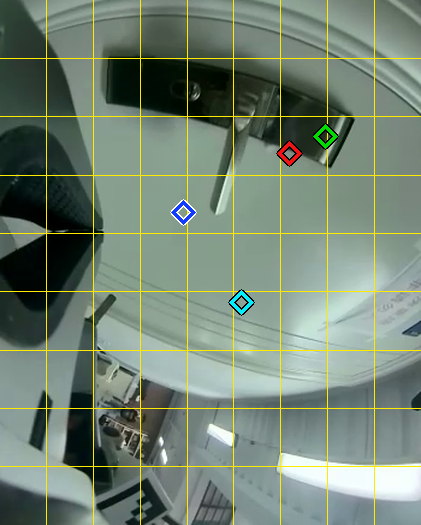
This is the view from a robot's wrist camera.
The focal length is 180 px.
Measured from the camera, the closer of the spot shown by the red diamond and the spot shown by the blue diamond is the spot shown by the red diamond.
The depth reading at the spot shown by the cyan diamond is 461 millimetres.
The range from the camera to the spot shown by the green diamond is 165 millimetres.
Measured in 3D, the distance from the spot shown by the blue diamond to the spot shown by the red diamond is 189 millimetres.
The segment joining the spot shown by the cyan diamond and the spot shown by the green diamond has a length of 387 millimetres.
